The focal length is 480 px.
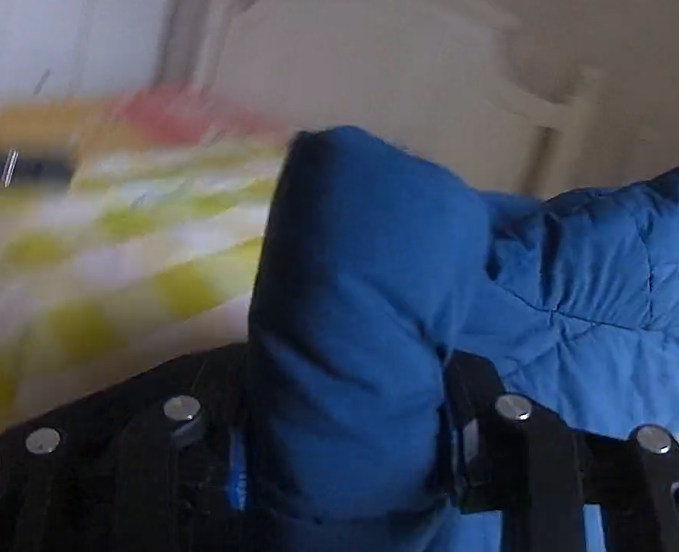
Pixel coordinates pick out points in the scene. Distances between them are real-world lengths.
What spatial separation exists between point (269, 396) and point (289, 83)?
159.6cm

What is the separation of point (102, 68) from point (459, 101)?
154.3 cm

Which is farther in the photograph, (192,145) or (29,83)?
(29,83)

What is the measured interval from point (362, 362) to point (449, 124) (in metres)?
1.285

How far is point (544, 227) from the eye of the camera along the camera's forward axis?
0.164 m

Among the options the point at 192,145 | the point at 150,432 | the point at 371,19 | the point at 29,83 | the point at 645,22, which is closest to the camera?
the point at 150,432

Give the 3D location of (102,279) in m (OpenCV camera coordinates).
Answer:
(-0.209, 0.009, 0.384)

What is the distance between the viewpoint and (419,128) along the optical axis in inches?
51.71

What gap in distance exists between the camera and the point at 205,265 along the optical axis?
45.4 cm

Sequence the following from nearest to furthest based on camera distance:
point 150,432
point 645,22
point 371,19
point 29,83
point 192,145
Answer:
point 150,432 → point 192,145 → point 645,22 → point 371,19 → point 29,83

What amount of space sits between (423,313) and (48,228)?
0.439 meters

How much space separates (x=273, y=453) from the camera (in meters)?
0.087

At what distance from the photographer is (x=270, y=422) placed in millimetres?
87

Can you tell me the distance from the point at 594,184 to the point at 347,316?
123.1cm

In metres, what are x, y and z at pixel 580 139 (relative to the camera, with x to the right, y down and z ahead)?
(0.630, -0.338, 1.093)

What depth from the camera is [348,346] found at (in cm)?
8.7

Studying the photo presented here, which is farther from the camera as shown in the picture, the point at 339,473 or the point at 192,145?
the point at 192,145

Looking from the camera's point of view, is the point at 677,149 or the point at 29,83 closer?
the point at 677,149

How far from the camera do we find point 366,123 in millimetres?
1403

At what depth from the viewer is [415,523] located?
90 mm

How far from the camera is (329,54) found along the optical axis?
1.410 m

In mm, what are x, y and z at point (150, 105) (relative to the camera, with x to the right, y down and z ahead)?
(-647, -556, 1449)
